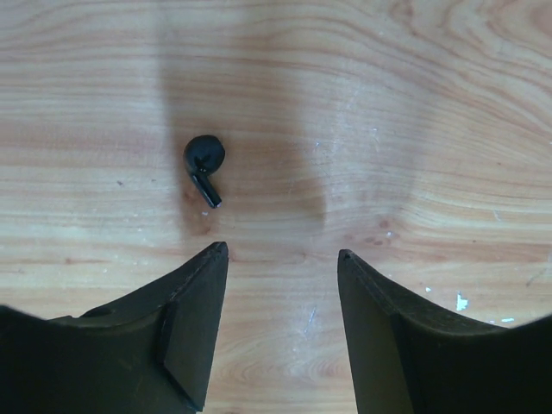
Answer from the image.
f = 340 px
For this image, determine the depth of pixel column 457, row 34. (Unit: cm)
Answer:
12.9cm
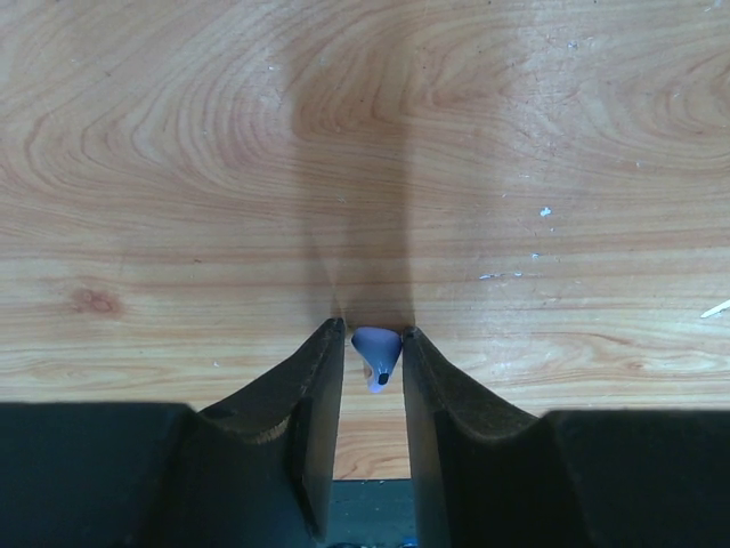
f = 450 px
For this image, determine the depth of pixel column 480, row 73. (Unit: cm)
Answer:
10.1cm
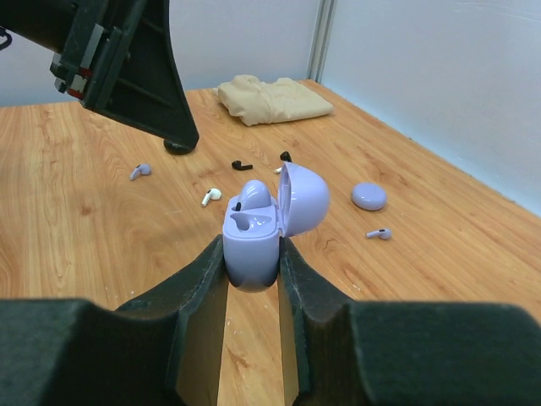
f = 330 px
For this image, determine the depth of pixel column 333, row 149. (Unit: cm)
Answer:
59.5cm
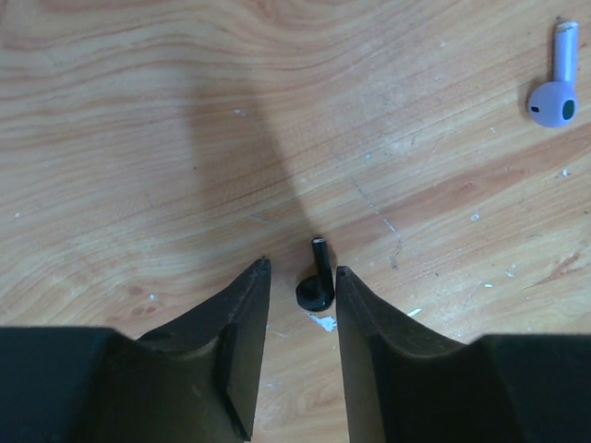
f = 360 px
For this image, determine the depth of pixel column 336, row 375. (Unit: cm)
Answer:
18.7cm
